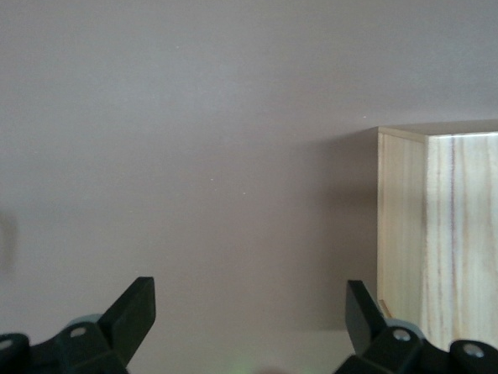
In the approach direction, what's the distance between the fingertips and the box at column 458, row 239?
Around 22.7 cm.
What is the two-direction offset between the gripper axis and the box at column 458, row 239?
Right by 23.7 cm, then down by 3.6 cm.
